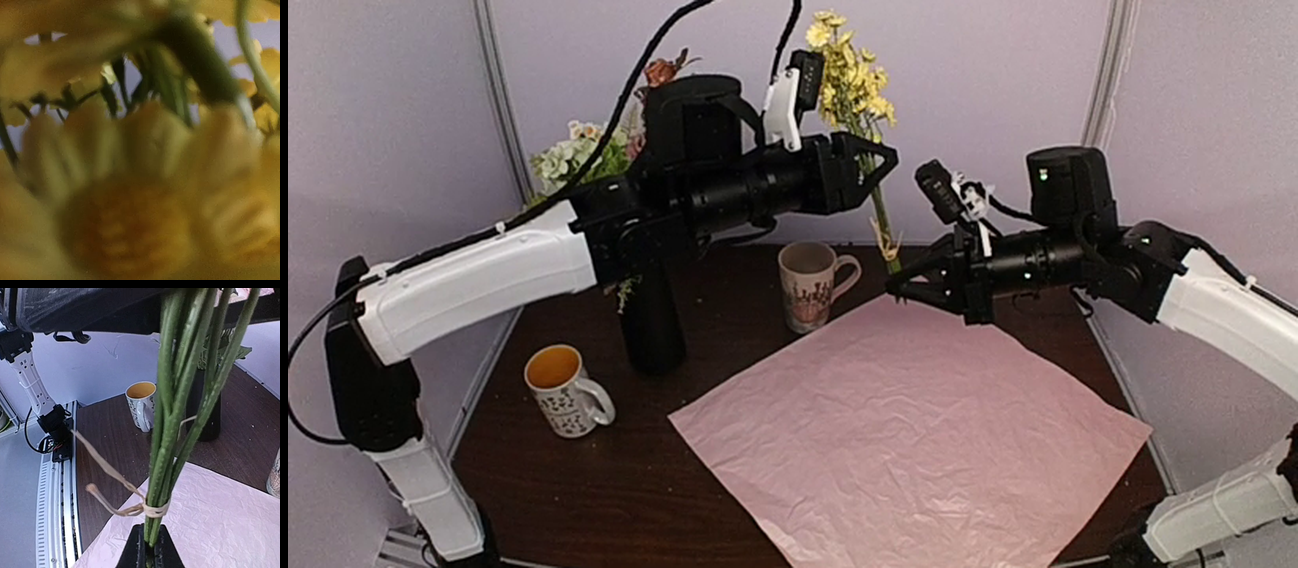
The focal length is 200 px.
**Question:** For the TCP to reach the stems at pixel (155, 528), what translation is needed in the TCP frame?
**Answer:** 0.2cm right, 1.5cm up, 0.9cm back.

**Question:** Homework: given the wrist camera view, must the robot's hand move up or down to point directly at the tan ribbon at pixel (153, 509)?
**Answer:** Up.

